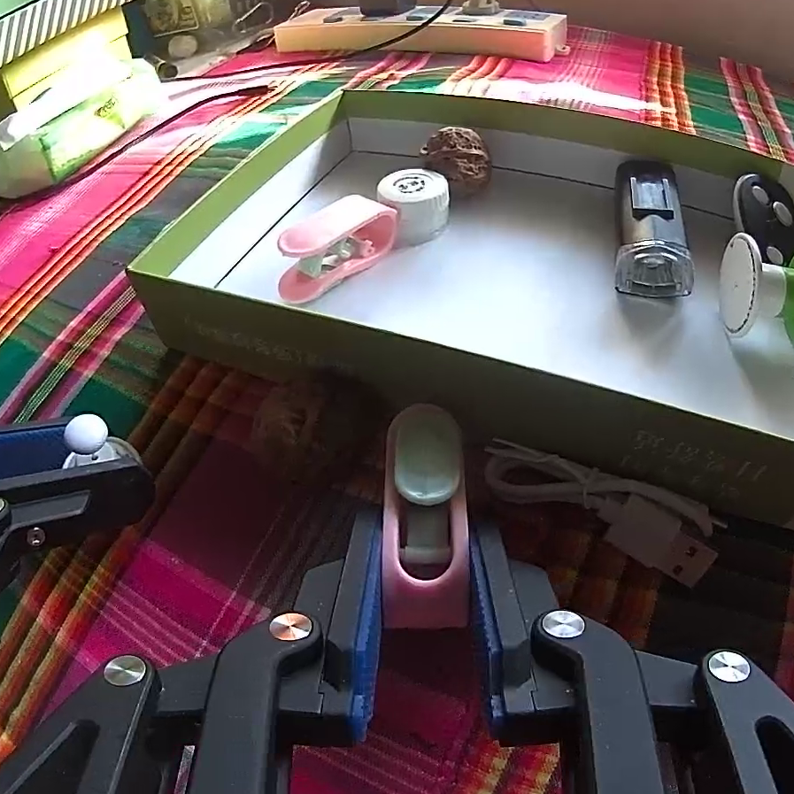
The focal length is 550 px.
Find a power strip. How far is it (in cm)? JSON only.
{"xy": [533, 35], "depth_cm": 33.5}
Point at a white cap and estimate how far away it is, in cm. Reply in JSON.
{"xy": [420, 196], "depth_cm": 19.0}
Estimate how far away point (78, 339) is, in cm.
19.2
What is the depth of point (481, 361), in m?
0.116
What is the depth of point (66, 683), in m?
0.106
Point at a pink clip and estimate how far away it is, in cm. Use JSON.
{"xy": [335, 243], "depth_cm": 17.8}
